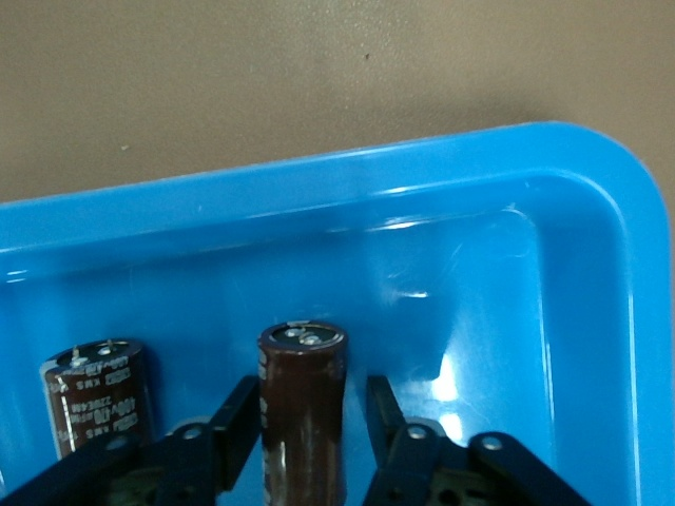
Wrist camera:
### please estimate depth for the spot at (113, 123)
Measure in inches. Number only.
5.6

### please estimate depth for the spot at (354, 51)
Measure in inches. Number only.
5.4

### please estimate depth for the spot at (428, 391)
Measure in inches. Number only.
6.1

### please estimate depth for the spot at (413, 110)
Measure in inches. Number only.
5.5

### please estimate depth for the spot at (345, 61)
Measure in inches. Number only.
5.4

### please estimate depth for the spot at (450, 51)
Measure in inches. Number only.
5.4

